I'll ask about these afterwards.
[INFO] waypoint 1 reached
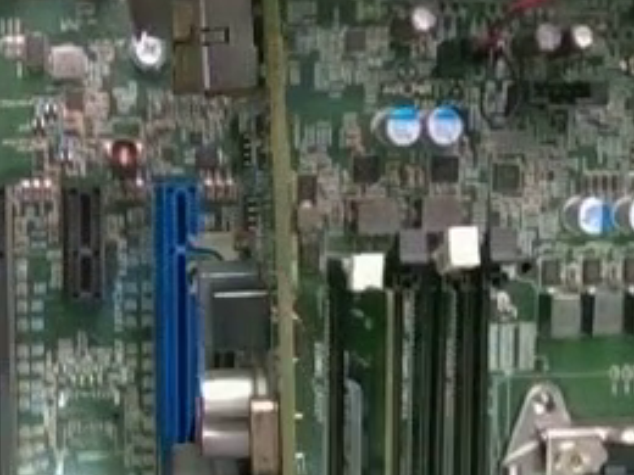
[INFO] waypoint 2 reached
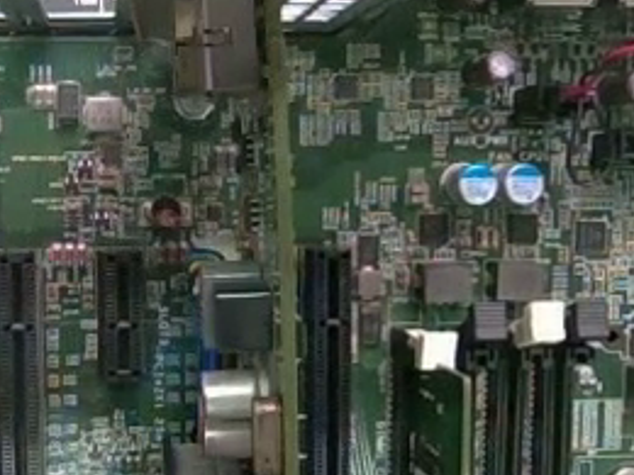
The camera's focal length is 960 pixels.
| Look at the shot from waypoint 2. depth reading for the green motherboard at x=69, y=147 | 0.19 metres |
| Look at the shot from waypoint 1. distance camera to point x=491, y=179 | 0.23 metres |
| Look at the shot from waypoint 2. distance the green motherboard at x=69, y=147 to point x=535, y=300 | 0.10 metres |
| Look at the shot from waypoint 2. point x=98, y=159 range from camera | 0.19 metres |
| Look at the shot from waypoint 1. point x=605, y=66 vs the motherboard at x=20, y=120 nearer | the motherboard at x=20, y=120 |
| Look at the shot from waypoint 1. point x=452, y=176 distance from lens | 0.23 metres |
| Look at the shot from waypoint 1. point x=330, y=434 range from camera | 0.22 metres |
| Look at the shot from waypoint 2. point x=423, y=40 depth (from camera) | 0.20 metres |
